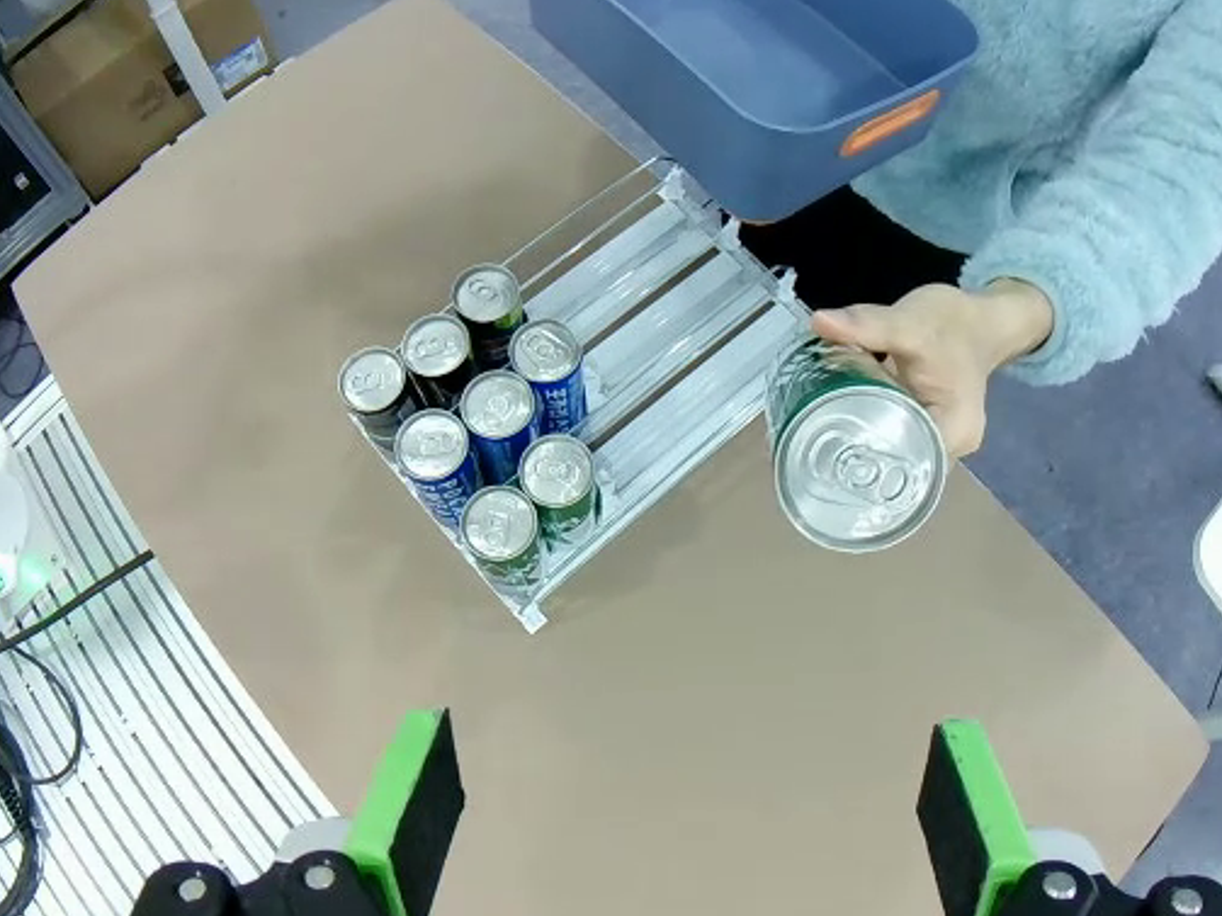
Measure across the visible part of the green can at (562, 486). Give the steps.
Actual span ≈ 4.4 cm
Edges: (533, 500), (593, 473)
Span in pixels = √((593 − 533)² + (500 − 473)²) = 66 px
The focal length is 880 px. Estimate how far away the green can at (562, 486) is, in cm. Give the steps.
Depth = focal length × actual span / span in pixels = 880 × 4.4 / 66 = 58.7 cm
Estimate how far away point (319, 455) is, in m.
0.72
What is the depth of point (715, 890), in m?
0.64
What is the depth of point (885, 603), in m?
0.72
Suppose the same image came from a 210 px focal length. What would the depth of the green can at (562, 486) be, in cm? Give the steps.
Depth = focal length × actual span / span in pixels = 210 × 4.4 / 66 = 14.0 cm
